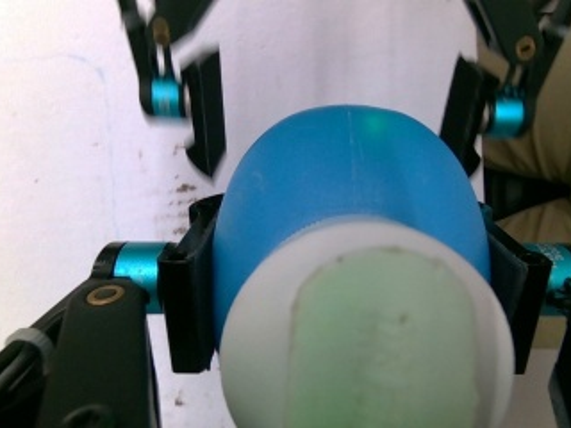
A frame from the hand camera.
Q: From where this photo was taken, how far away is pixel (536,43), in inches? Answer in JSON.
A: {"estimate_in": 4.5}
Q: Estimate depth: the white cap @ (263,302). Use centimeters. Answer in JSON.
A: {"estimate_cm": 6.2}
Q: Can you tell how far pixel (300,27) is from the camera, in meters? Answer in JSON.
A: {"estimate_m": 0.308}
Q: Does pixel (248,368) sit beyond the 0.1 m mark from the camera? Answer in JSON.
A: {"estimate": false}
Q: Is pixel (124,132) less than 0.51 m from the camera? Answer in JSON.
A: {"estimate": true}
